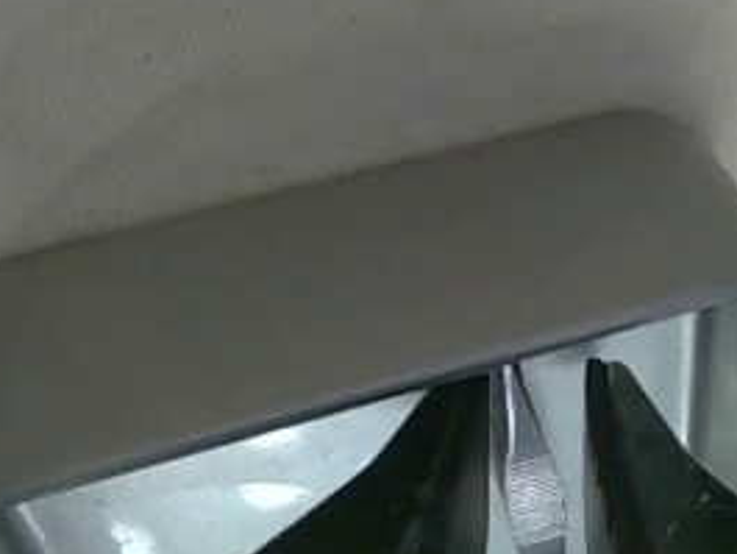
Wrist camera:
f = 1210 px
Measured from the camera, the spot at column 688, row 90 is 121mm away.
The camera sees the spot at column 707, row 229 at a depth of 108mm.
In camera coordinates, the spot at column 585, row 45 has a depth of 114mm.
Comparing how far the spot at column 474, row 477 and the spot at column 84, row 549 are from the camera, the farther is the spot at column 84, row 549.
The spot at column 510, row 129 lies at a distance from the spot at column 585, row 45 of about 12mm.
